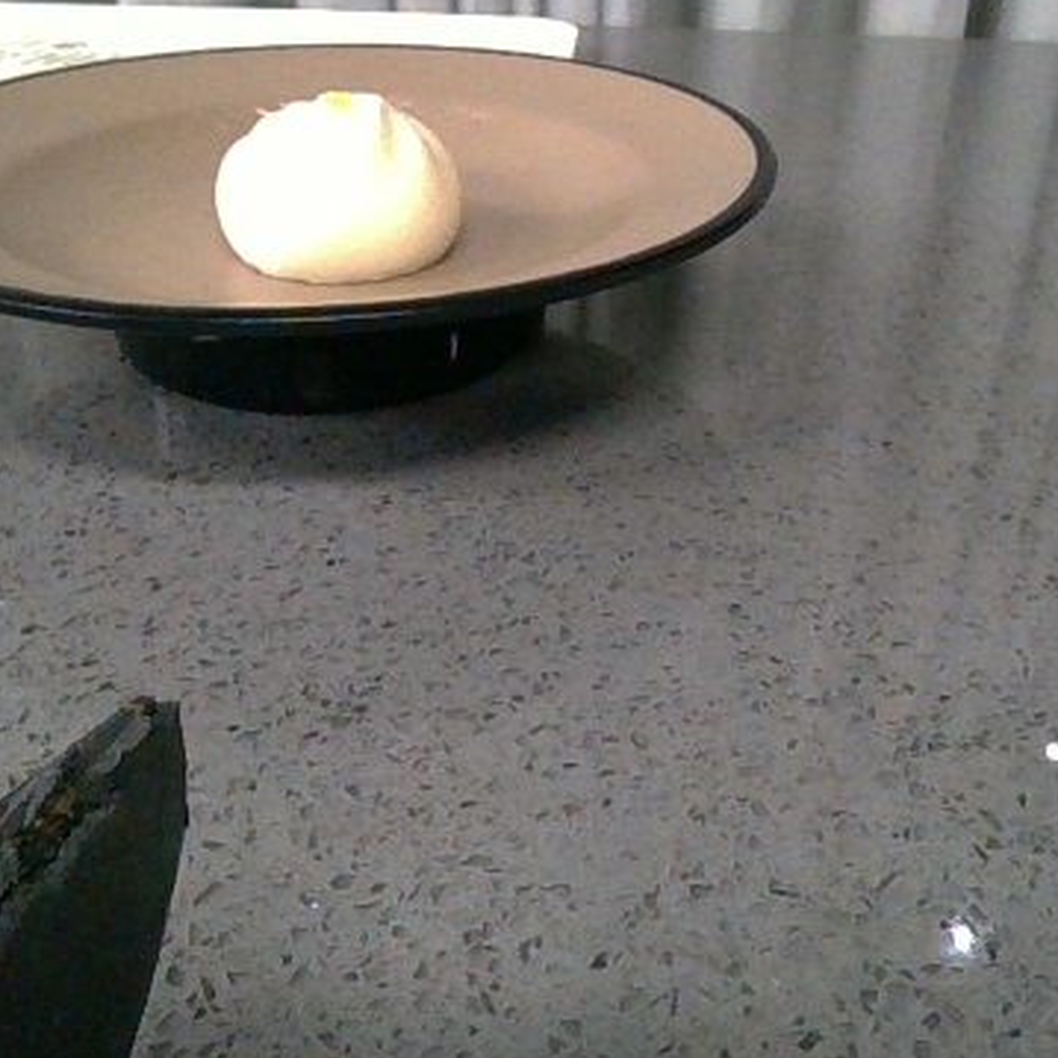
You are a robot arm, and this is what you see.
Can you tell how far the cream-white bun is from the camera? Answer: It's about 25.7 cm away.
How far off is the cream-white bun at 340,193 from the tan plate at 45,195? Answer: It's about 9.0 cm.
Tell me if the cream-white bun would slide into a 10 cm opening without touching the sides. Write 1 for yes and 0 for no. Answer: 1
